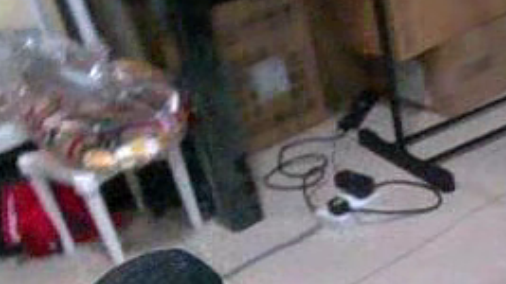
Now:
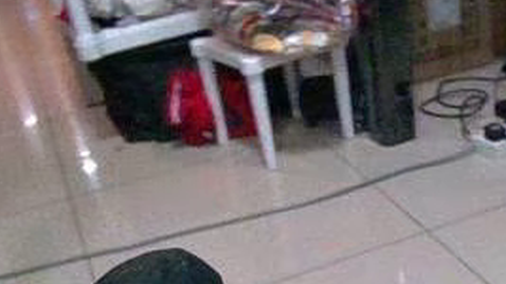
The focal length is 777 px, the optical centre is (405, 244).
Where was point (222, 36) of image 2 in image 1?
[50, 154]
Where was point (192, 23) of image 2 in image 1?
[14, 137]
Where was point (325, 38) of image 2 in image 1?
[156, 145]
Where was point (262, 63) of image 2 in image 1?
[97, 178]
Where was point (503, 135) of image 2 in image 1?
[346, 209]
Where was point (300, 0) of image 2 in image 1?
[124, 111]
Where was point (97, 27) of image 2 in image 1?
out of view
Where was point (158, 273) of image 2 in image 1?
on the gripper
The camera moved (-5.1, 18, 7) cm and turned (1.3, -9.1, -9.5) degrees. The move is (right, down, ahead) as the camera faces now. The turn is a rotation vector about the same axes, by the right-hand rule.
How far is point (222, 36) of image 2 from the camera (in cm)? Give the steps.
In image 1: (50, 154)
Lens distortion: small
Corrected for the turn = (50, 154) rotated by (-1.3, 9.1, 9.5) degrees = (207, 132)
Disparity in y = 132 - 36 = 96 px
Pixels from centre = 132 - 244 = -112 px
Depth = (focal length · move down - pixels from centre · move ahead) / disparity = (777 · 18 - (-112) · 7) / 96 = (13986 - (-784)) / 96 = 14770 / 96 = 153.9 cm
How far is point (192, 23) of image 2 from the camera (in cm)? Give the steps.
In image 1: (14, 137)
Lens distortion: small
Corrected for the turn = (14, 137) rotated by (-1.3, 9.1, 9.5) degrees = (178, 112)
Disparity in y = 112 - 23 = 89 px
Pixels from centre = 112 - 244 = -132 px
Depth = (focal length · move down - pixels from centre · move ahead) / disparity = (777 · 18 - (-132) · 7) / 89 = (13986 - (-924)) / 89 = 14910 / 89 = 167.5 cm
